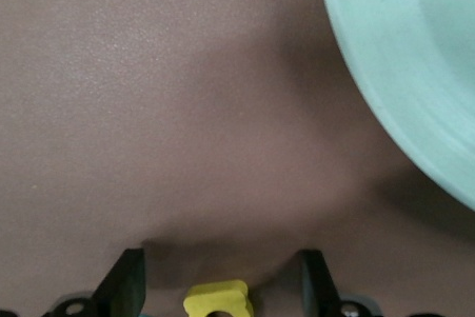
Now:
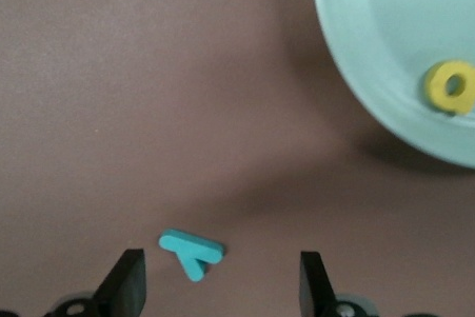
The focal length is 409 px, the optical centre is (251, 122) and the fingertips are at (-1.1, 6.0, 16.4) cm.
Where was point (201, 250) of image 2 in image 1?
out of view
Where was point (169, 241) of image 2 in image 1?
out of view
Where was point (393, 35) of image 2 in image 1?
[445, 32]
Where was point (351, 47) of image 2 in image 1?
[376, 43]
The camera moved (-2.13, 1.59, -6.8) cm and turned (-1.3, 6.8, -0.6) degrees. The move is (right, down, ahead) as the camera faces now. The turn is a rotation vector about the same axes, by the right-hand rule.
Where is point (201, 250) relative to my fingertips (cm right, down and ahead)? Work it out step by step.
Match in image 1: out of view, so can't triangulate
Depth by eye ≈ 22.0 cm
Right of the camera = (x - centre x) × depth / focal length = (201 - 251) × 22.0 / 409 = -2.7 cm
Down from the camera = (y - centre y) × depth / focal length = (250 - 122) × 22.0 / 409 = 6.9 cm
From the fingertips = (right, down, depth) - fingertips = (-2.7, 6.9, 22.0) - (-1.1, 6.0, 16.4) = (-1.6, 0.9, 5.6) cm
Between the fingers? no
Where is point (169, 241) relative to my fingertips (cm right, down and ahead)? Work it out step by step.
Match in image 1: out of view, so can't triangulate
Depth by eye ≈ 21.8 cm
Right of the camera = (x - centre x) × depth / focal length = (169 - 251) × 21.8 / 409 = -4.4 cm
Down from the camera = (y - centre y) × depth / focal length = (241 - 122) × 21.8 / 409 = 6.3 cm
From the fingertips = (right, down, depth) - fingertips = (-4.4, 6.3, 21.8) - (-1.1, 6.0, 16.4) = (-3.3, 0.3, 5.4) cm
Between the fingers? no
